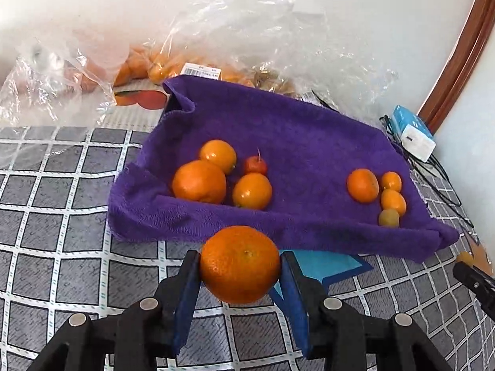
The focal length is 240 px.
Can you work out the 3D position of the small red apple relative to the camera? Please use x right, y up, z forward and give the numbers in cm.
1.3, 2.9, 22.7
